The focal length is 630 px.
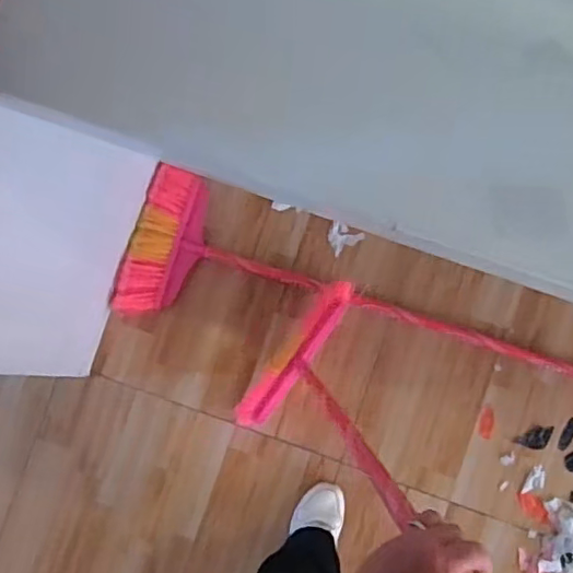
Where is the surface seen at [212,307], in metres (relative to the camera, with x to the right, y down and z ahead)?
(-0.143, 0.044, 1.244)

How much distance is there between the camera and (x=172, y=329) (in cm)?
124.6

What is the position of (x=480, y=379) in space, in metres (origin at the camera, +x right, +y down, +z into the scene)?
(0.369, 0.178, 1.181)

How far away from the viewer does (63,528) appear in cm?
118.1

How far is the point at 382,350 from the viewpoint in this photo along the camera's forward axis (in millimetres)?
1194

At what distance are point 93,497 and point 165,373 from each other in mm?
274

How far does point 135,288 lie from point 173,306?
3.14 inches

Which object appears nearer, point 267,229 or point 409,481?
point 409,481

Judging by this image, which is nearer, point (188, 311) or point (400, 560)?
point (400, 560)

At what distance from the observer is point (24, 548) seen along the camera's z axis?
1.174m

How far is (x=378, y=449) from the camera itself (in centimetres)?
116.6

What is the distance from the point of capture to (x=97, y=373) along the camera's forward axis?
1.229m

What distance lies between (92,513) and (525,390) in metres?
0.860

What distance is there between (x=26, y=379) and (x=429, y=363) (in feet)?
2.545

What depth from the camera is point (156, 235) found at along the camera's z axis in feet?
4.115

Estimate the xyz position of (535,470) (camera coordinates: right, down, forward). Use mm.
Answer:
(468, 345, 1144)

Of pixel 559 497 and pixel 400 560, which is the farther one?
pixel 559 497

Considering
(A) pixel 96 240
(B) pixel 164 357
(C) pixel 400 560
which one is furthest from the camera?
(B) pixel 164 357

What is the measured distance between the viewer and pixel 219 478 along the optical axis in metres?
1.187

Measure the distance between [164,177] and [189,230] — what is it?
0.111 meters

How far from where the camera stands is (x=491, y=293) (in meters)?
1.220

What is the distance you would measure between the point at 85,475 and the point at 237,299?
448 mm

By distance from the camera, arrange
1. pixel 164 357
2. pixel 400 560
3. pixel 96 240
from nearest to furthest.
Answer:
pixel 400 560
pixel 96 240
pixel 164 357
